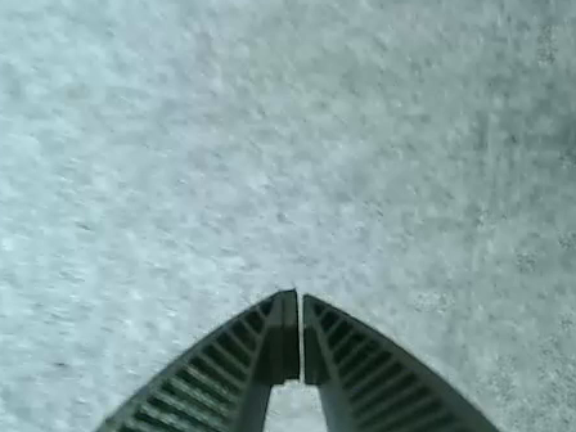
Prompt: Can you estimate how far the surface at 509,138 is from the surface at 225,306? Round it. Don't use digits.
Response: Seven inches

Prompt: The surface at 26,31 and the surface at 70,428: distance? Round it. Don't use digits.
Response: Nine inches

Prompt: How far from the camera would you say the surface at 70,428 is? Round it. Don't use digits.
Response: Fourteen inches

Prompt: What's the straight distance from the surface at 291,216 over to the surface at 243,50? Round it. Don't use digits.
Response: Four inches

Prompt: What's farther from the viewpoint: the surface at 509,138 or the surface at 225,306?
Response: The surface at 225,306

